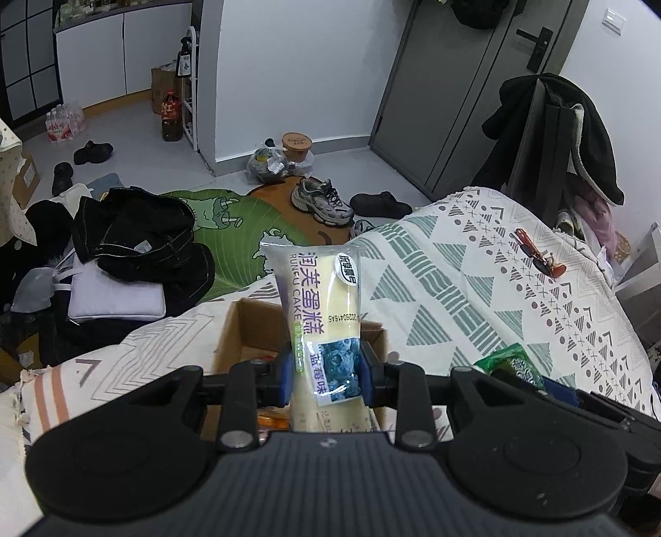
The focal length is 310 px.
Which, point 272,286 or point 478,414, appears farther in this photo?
point 272,286

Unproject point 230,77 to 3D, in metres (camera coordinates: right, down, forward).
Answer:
(-0.371, -0.756, 0.960)

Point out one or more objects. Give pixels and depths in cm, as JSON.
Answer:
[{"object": "patterned bedspread", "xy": [475, 281], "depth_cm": 50.1}, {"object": "green rug", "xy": [231, 231], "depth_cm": 108.0}, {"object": "yellow cake packet", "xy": [318, 314], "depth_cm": 14.4}, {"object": "green snack packet", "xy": [510, 366], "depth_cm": 18.2}, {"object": "open cardboard box", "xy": [248, 326], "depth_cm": 32.5}]

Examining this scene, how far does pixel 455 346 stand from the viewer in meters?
0.414

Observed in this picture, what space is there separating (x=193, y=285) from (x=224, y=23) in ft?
3.021

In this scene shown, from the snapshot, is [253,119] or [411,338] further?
[253,119]

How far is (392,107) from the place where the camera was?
1.467 m

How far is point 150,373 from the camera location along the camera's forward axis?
30.0 centimetres

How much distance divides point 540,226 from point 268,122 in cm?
114.0

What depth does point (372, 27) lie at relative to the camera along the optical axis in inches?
41.87

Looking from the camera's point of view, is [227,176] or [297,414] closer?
[297,414]

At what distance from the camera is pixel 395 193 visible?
4.818 ft

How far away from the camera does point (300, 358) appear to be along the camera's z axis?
0.133 metres

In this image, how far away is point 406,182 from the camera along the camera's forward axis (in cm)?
155.8

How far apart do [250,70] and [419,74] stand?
0.825 meters

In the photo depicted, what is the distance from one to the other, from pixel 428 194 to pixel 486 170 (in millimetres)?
622

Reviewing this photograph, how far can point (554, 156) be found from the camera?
59.2 cm

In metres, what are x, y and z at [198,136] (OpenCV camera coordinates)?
(-0.616, -0.656, 1.266)
